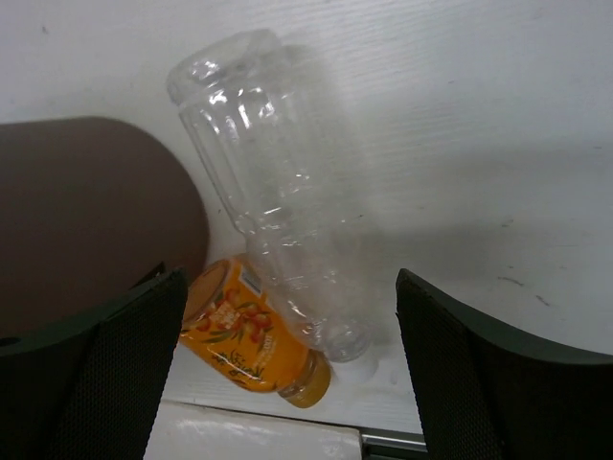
Looking at this picture, how long is the orange bottle at (x=233, y=330) (m)? Tell me briefly.
Answer: Somewhere around 0.12 metres.
Tell me the distance from the viewpoint to the orange bottle at (x=233, y=330). (in m) Tell me briefly.
Answer: It's roughly 0.22 metres from the lens.
I'm about to grab the orange bottle at (x=233, y=330). How wide is it (m)? Tell me briefly.
Answer: I'd estimate 0.05 metres.
